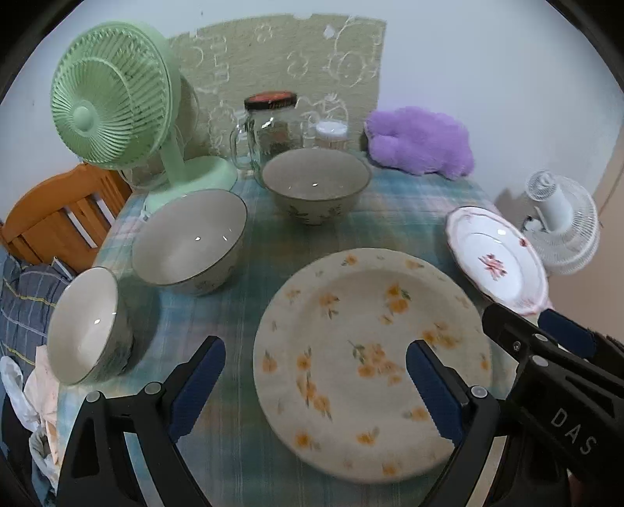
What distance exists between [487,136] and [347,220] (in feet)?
1.50

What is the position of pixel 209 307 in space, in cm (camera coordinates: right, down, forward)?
(-11.0, 3.7, 23.1)

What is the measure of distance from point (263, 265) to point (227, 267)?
67 millimetres

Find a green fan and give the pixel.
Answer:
(113,93)

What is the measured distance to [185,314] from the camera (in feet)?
0.74

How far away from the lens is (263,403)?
15.1 cm

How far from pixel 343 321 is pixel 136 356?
223mm

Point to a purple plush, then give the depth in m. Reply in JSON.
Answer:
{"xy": [421, 140], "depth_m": 0.339}

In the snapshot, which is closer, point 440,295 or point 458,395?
point 458,395

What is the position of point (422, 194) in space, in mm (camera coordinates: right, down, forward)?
(175, -126, 348)

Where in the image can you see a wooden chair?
(59, 218)

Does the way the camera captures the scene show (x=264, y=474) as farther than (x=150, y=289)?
No

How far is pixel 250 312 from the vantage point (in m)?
0.23

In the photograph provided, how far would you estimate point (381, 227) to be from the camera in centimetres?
30.1

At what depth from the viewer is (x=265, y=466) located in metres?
0.14

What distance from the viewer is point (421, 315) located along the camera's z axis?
0.21 m

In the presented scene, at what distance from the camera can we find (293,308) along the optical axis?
0.20 meters

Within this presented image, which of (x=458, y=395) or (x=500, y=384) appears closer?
(x=458, y=395)

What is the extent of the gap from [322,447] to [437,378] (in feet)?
0.35

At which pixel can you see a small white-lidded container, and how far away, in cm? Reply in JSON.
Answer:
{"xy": [332, 132], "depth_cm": 33.3}

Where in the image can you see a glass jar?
[273,128]

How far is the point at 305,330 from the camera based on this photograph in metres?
0.20
